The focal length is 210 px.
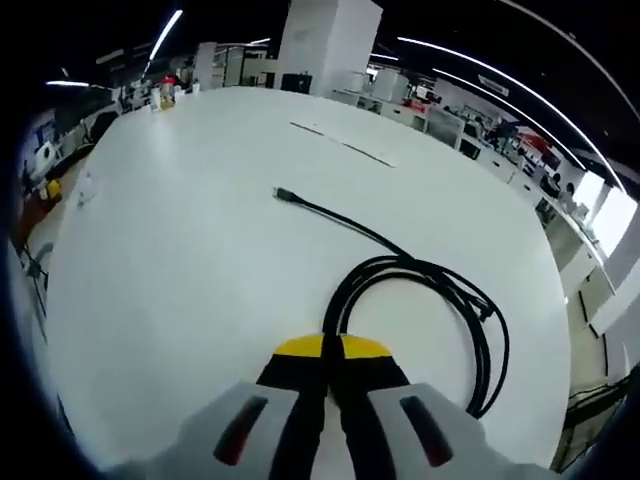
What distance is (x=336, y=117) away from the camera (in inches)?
24.43

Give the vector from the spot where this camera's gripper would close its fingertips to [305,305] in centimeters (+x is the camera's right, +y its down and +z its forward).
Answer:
(-3.0, -1.1, 1.9)

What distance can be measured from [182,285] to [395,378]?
158mm

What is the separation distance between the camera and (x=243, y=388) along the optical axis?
0.059 meters

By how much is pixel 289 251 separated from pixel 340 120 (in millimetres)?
586

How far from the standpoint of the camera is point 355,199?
25.9 centimetres

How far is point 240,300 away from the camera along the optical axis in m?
0.138

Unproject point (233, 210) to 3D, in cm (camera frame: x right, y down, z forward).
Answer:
(-10.4, -3.5, 20.4)

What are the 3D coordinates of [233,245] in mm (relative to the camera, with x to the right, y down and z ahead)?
(-87, 2, 172)

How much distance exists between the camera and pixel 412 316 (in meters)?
0.154

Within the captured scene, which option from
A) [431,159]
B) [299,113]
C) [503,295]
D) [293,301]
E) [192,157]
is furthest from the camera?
[299,113]

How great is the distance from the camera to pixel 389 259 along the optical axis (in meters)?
0.187

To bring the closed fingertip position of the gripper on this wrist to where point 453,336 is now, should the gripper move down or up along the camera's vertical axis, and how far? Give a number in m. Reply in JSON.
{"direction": "down", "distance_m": 0.023}

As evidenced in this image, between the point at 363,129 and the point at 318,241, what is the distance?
0.510m

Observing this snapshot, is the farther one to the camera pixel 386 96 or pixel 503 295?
pixel 386 96

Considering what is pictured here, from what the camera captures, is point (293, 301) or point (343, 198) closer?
point (293, 301)

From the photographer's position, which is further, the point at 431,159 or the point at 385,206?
the point at 431,159

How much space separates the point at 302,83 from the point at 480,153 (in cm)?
240.9

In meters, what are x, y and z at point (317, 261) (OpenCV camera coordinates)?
(-0.012, 0.015, 0.178)

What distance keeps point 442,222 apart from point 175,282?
0.316 m

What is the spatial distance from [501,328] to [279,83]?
3908mm

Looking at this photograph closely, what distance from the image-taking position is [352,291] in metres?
0.158

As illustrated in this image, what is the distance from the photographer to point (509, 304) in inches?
7.04

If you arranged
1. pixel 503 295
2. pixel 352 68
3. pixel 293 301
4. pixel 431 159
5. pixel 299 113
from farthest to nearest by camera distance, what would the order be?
pixel 352 68 > pixel 299 113 > pixel 431 159 > pixel 503 295 > pixel 293 301

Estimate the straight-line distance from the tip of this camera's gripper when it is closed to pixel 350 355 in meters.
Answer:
0.041

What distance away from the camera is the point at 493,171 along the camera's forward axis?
1.571 m

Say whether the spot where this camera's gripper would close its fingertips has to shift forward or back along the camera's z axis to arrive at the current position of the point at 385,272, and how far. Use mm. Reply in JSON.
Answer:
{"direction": "forward", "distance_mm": 53}
